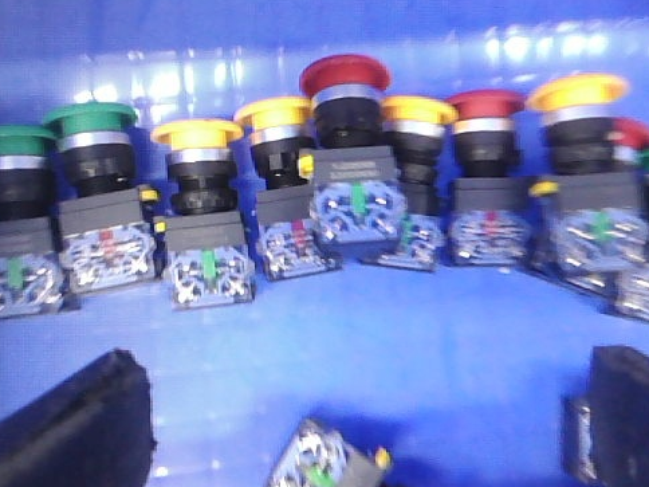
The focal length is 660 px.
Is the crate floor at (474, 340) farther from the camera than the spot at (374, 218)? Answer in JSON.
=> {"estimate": true}
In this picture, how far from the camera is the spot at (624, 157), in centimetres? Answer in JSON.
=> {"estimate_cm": 26.1}
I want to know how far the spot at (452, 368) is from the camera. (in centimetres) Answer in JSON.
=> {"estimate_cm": 29.3}
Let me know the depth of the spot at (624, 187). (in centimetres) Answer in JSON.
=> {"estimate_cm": 24.1}
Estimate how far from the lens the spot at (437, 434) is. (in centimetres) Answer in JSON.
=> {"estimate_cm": 29.0}
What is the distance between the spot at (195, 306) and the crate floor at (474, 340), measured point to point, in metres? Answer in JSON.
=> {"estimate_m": 0.123}
